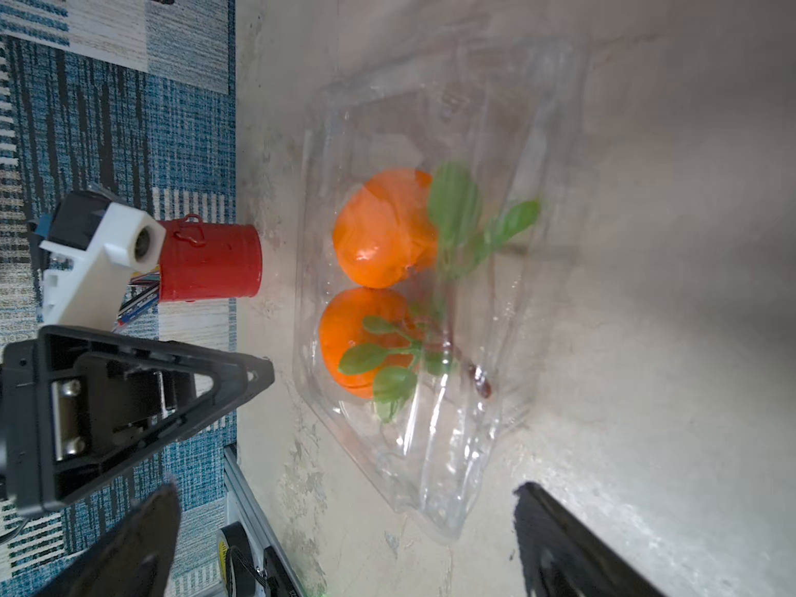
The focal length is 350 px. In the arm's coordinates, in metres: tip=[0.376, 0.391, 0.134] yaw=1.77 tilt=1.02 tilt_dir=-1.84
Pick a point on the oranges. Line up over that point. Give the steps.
Oranges: at (380, 232)
Spot straight below the gripper: (557, 415)
Offset right in the image ≈ -0.068 m
Offset up in the image ≈ 0.080 m
Image right, in the arm's axes = (cos(yaw), sin(yaw)) = (cos(1.77), sin(1.77)) = (-0.198, 0.980)
Image up, in the arm's axes = (-sin(yaw), cos(yaw)) = (-0.980, -0.198)
Move = offset right × image right + offset up × image up = -0.068 × (-0.198, 0.980) + 0.080 × (-0.980, -0.198) = (-0.065, -0.082) m
Goal = tip + move = (0.376, 0.391) + (-0.065, -0.082) = (0.311, 0.309) m
Distance to move = √((-0.065)² + (-0.082)²) = 0.105 m
Already lined up (within 0.02 m)? 0.105 ≥ 0.02, so no
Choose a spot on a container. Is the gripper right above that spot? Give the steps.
Container: at (447, 482)
Spot straight below the gripper: (557, 415)
Offset right in the image ≈ -0.063 m
Offset up in the image ≈ -0.061 m
Image right, in the arm's axes = (cos(yaw), sin(yaw)) = (cos(1.77), sin(1.77)) = (-0.198, 0.980)
Image up, in the arm's axes = (-sin(yaw), cos(yaw)) = (-0.980, -0.198)
Move = offset right × image right + offset up × image up = -0.063 × (-0.198, 0.980) + (-0.061) × (-0.980, -0.198) = (0.072, -0.050) m
Goal = tip + move = (0.376, 0.391) + (0.072, -0.050) = (0.448, 0.341) m
Distance to move = √(0.072² + (-0.050)²) = 0.088 m
Lined up (within 0.02 m)? 0.088 ≥ 0.02, so no
